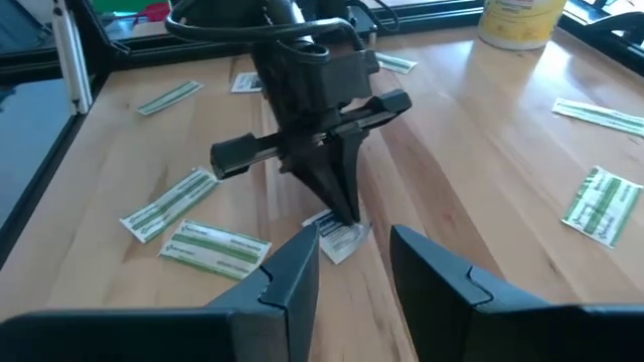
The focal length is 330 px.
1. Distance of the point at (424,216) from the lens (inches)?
Depth: 11.4 in.
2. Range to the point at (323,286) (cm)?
The depth is 25.0 cm.
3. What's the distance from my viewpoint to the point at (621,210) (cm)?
Its depth is about 28.3 cm.
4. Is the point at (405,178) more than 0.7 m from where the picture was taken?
no
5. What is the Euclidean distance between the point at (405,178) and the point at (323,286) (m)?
0.135 m or so.
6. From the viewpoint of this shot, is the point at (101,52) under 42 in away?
yes
